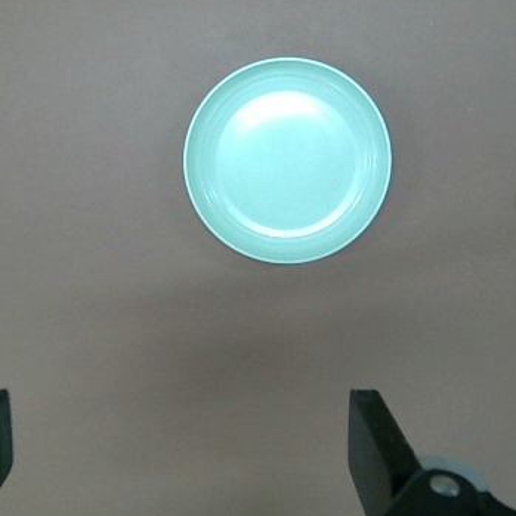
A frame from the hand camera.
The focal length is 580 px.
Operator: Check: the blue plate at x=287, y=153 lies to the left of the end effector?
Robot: No.
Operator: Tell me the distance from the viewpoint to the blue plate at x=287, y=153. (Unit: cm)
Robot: 56.2
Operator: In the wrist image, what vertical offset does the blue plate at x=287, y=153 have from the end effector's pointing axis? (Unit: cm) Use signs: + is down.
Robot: -5.9
